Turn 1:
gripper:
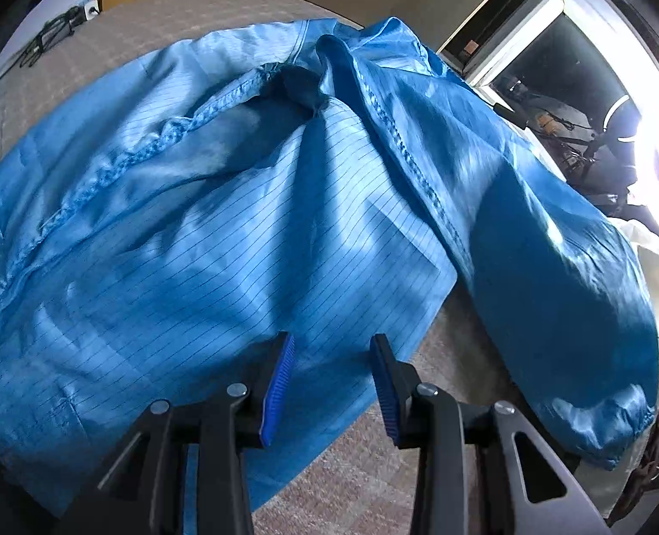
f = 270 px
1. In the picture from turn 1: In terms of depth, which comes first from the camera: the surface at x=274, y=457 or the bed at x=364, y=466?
The surface at x=274, y=457.
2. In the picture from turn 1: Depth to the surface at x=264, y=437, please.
6.1cm.
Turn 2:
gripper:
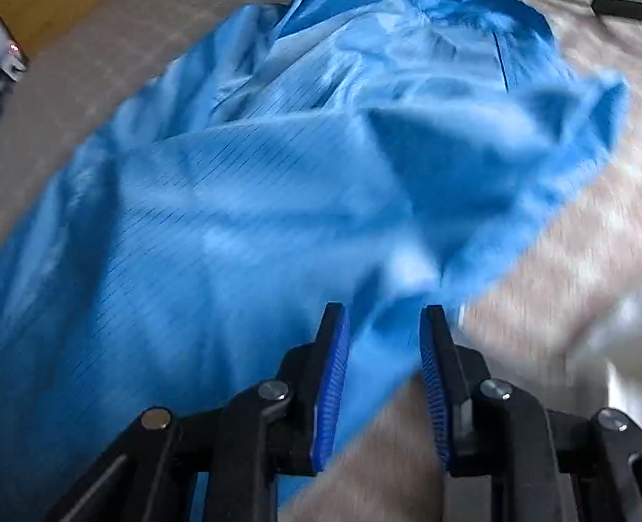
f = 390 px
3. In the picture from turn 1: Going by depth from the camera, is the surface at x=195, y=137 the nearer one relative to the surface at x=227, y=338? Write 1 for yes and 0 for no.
0
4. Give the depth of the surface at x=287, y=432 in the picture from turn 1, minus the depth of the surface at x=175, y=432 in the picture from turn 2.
2.6cm.
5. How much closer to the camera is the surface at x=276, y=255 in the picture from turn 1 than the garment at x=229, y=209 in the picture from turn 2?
8.6cm.
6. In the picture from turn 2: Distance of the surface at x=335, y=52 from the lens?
25.0cm.
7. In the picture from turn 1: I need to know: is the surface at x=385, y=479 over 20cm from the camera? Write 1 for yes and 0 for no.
0
